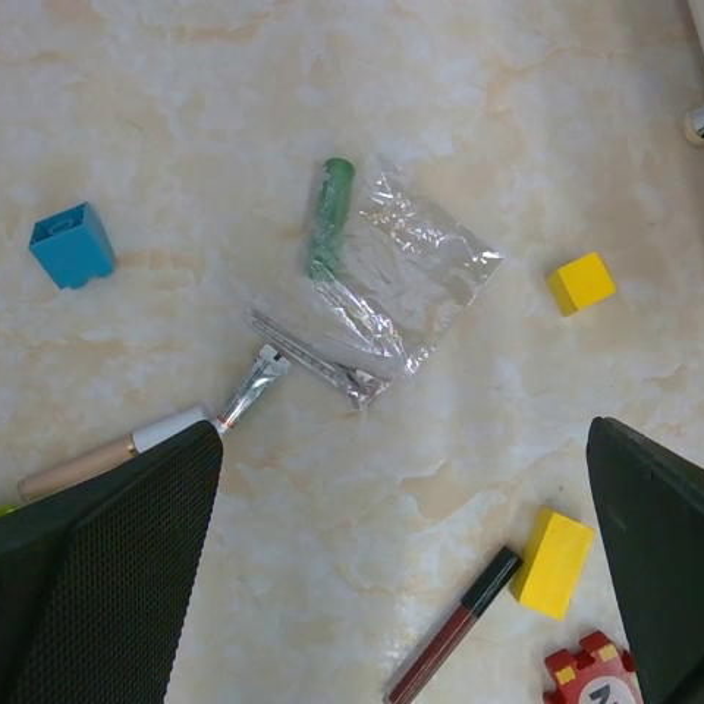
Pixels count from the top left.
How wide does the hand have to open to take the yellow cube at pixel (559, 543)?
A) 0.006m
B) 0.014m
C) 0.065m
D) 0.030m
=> D) 0.030m
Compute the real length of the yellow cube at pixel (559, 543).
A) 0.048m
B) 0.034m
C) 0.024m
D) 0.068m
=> A) 0.048m
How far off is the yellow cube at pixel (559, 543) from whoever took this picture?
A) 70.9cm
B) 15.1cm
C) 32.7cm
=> C) 32.7cm
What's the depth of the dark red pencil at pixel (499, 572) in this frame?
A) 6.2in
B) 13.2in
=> B) 13.2in
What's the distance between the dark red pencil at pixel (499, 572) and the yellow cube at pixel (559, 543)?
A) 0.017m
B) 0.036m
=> B) 0.036m
